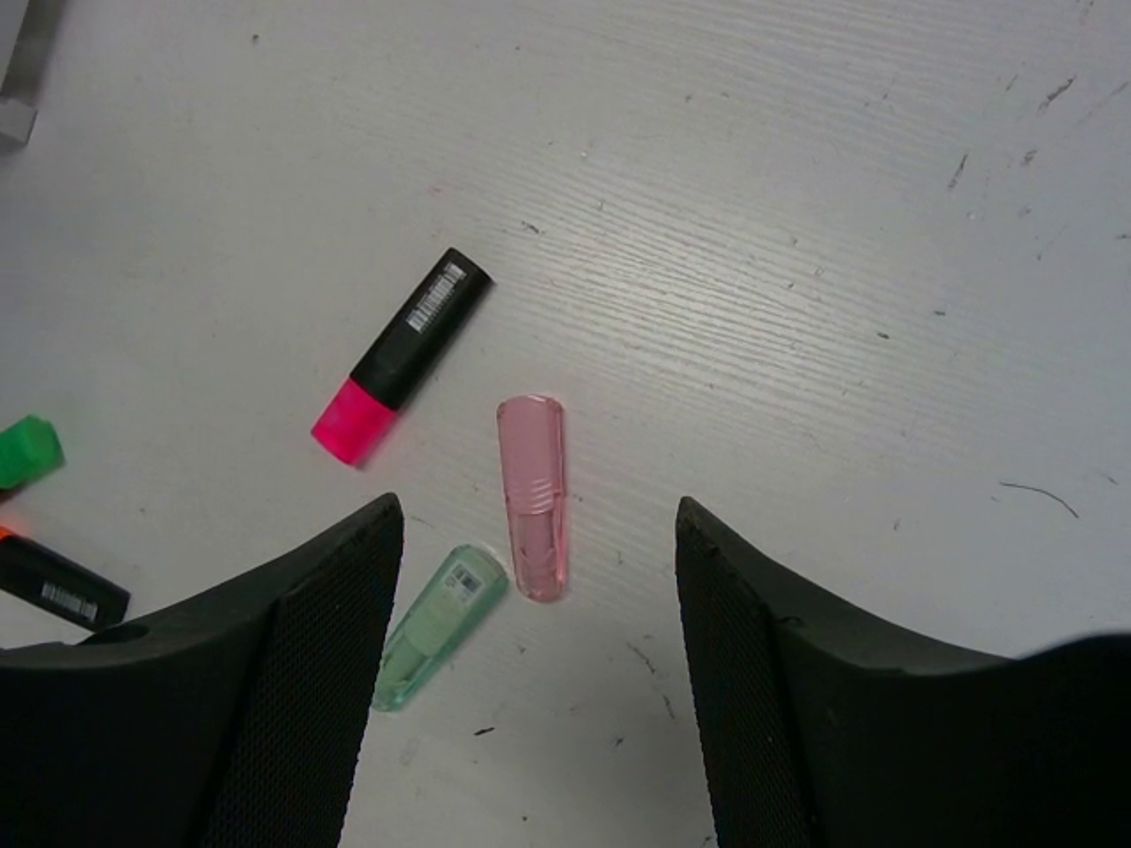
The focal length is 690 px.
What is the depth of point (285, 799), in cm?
8.9
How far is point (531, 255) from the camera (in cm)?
30.3
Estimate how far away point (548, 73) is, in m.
0.304
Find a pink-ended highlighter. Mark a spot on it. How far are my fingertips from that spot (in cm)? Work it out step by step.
Where the fingertips would meet: pixel (536, 511), depth ≈ 14.9 cm
Pink-ended highlighter: pixel (382, 380), depth ≈ 30.0 cm
Forward = object depth − fingertip depth = 30.0 − 14.9 = 15.1 cm
Right of the fingertips ≈ -7.3 cm
Down from the fingertips ≈ -4.0 cm
Total distance = √(forward² + right² + down²) = √(15.1² + (-7.3)² + (-4.0)²) = 17.2 cm
